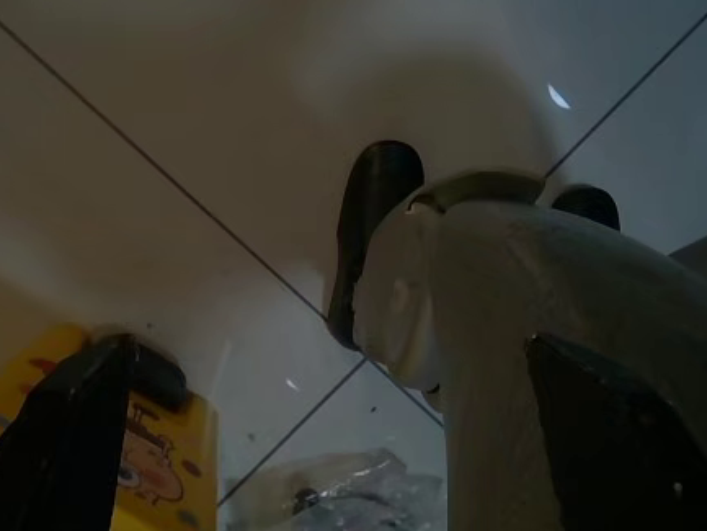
viewer distance to point <506, 113> (cm): 57.6
proximity winner point <536, 340> vs point <111, 136>: point <536, 340>
Euclidean distance point <413, 74> to point <111, 136> (cm): 25.7
point <523, 97> z-depth (cm): 57.4
point <413, 74> range from camera (cm): 55.5
point <324, 329> camera distance (cm): 60.4
